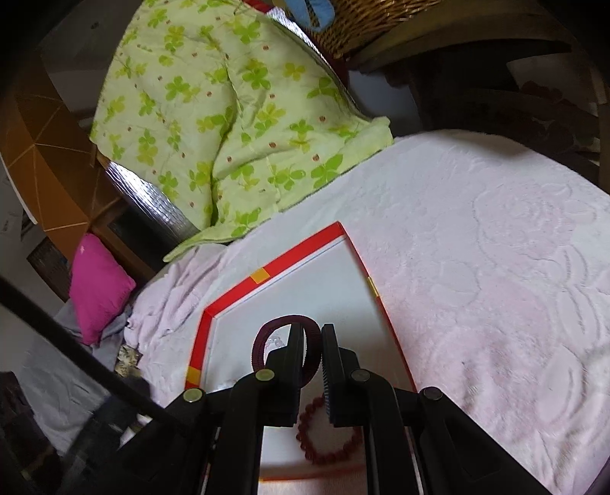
[request] Which is the more distant of the point at <163, 388> and the point at <289, 119>?
[reply] the point at <289, 119>
[request] What's the camera depth reading for the point at <252, 324> in centimetres?
[reply] 30.0 centimeters
[request] Find the distance between the point at <399, 185> and the camera. Give it in centimetres.
[reply] 33.0 centimeters
[request] How much distance separates the camera from the point at <406, 160> in centimetres?
[reply] 37.1 centimeters
[request] Which lies at a shorter distance from the camera: the point at <170, 399> or the point at <398, 394>?
[reply] the point at <398, 394>
[request] If you stretched a string from the point at <163, 388> straight to the point at <398, 394>, how long would it be in centimetres?
[reply] 44.4 centimeters
[request] What's the straight distance from the point at <399, 185> over to the point at <170, 399> in centimetres?
[reply] 52.3 centimeters
